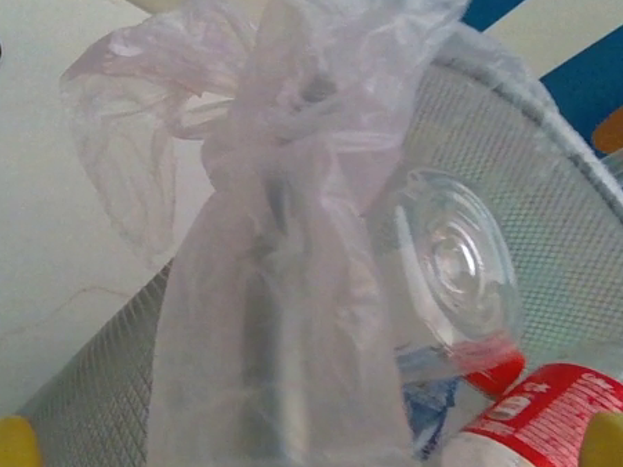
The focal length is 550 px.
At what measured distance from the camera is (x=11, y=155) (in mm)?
354

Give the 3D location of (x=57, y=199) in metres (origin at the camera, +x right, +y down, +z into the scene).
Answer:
(-0.173, -0.023, 0.363)

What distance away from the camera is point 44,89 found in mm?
396

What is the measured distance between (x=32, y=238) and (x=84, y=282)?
4.3cm

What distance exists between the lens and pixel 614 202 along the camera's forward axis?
0.245 metres

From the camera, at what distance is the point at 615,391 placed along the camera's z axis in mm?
176

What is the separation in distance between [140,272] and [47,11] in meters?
0.228

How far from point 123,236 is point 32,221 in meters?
0.058

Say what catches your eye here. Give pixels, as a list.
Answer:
- bag (270, 257)

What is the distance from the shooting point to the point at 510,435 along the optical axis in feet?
0.544

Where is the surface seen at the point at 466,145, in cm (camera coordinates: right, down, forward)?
(6.3, -3.6, 22.2)

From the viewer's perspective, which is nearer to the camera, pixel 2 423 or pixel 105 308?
pixel 2 423

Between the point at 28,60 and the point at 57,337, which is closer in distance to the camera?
the point at 57,337

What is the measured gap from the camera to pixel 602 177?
0.242 m

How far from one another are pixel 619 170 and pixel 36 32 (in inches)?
32.69

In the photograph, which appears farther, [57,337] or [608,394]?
[57,337]

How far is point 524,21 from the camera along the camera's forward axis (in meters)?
0.612

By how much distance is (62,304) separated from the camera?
13.19 inches
